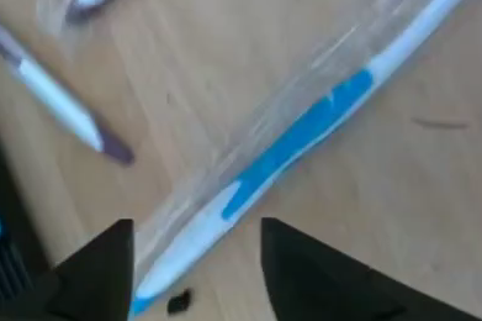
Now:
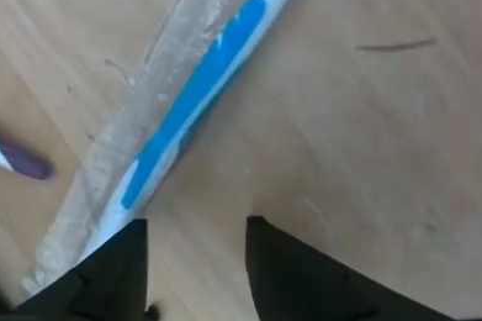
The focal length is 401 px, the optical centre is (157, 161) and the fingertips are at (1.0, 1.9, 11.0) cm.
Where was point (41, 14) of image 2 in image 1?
[163, 36]
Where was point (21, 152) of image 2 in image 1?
[114, 140]
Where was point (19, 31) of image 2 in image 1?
[140, 44]
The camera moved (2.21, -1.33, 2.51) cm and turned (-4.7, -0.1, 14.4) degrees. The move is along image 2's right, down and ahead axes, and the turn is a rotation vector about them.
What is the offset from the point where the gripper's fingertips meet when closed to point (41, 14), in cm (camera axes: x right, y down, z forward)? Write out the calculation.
Match in image 1: (163, 36)
Lens distortion: small
With the camera's turn undone = (163, 36) rotated by (4.7, 0.1, -14.4) degrees = (127, 2)
Parallax in x = 127 - 41 = 86 px
Pixels from centre = 127 - 157 = -30 px
Depth = (focal length * move right - pixels from centre * move ahead) / parallax = (401 * 2.21 - (-30) * 2.51) / 86 = (886.21 - (-75.3)) / 86 = 961.51 / 86 = 11.2 cm
Right of the camera = (x - centre x) * depth / focal length = (41 - 157) * 11.2 / 401 = -3.2 cm
Down from the camera = (y - centre y) * depth / focal length = (14 - 161) * 11.2 / 401 = -4.1 cm
Offset = (right, down, depth) - fingertips = (-3.2, -4.1, 11.2) - (1.0, 1.9, 11.0) = (-4.2, -6.0, 0.2) cm
Between the fingers? no
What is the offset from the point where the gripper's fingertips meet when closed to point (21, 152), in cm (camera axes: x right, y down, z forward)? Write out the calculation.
Match in image 1: (114, 140)
Lens distortion: small
With the camera's turn undone = (114, 140) rotated by (4.7, 0.1, -14.4) degrees = (106, 119)
Parallax in x = 106 - 21 = 85 px
Pixels from centre = 106 - 157 = -51 px
Depth = (focal length * move right - pixels from centre * move ahead) / parallax = (401 * 2.21 - (-51) * 2.51) / 85 = (886.21 - (-128.01)) / 85 = 1014.22 / 85 = 11.9 cm
Right of the camera = (x - centre x) * depth / focal length = (21 - 157) * 11.9 / 401 = -4.0 cm
Down from the camera = (y - centre y) * depth / focal length = (152 - 161) * 11.9 / 401 = -0.3 cm
Offset = (right, down, depth) - fingertips = (-4.0, -0.3, 11.9) - (1.0, 1.9, 11.0) = (-5.0, -2.2, 0.9) cm
Between the fingers? no
